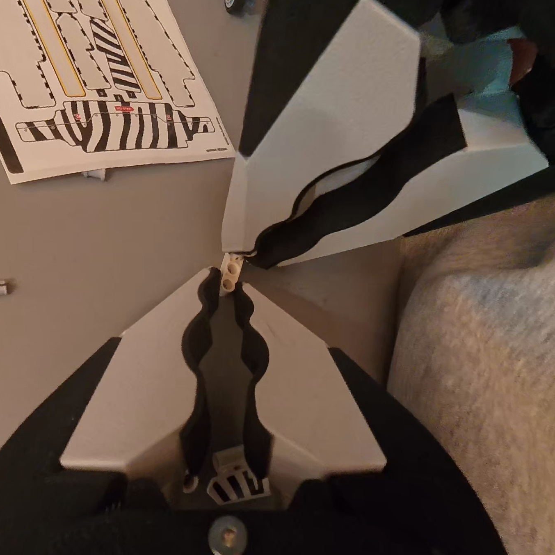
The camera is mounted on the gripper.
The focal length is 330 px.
**Question:** From where this photo was taken, how far away is the spot at pixel <201, 181> (metres)? Leave out the unit.
**Answer:** 0.164

**Question:** Which one is more distant from the lens: the spot at pixel <368, 387> or the spot at pixel <107, 248>?
**Answer:** spot at pixel <107, 248>

**Question:** Find the depth of the spot at pixel <528, 259>. I need it in metres. Leave out the unit.
**Answer:** 0.186

**Question:** I want to know how far the spot at pixel <201, 181> is from the spot at pixel <20, 10>. I need it in metres. Leave out the unit.
**Answer:** 0.098

**Question:** Estimate the distance between the camera and the spot at pixel <281, 6>. I need it in metres. Leave out the unit.
**Answer:** 0.060

**Question:** The spot at pixel <320, 108> nearer to the lens than the spot at pixel <20, 10>? (yes/no)
**Answer:** yes

**Question:** Distance, the spot at pixel <368, 387> to the spot at pixel <320, 108> (metres)? Leave out the unit.
**Answer:** 0.064

